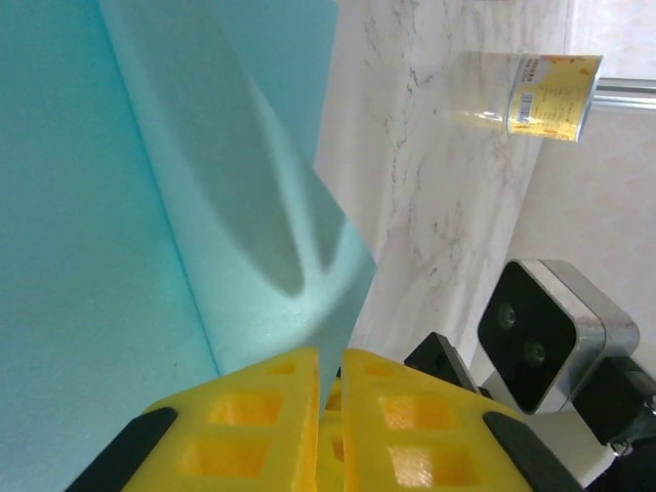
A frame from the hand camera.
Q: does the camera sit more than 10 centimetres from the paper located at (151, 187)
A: no
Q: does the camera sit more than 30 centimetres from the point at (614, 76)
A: yes
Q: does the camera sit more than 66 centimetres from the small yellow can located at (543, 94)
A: no
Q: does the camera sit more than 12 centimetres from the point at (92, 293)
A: no
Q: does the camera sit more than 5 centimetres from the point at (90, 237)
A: yes
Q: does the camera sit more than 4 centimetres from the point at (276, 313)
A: yes
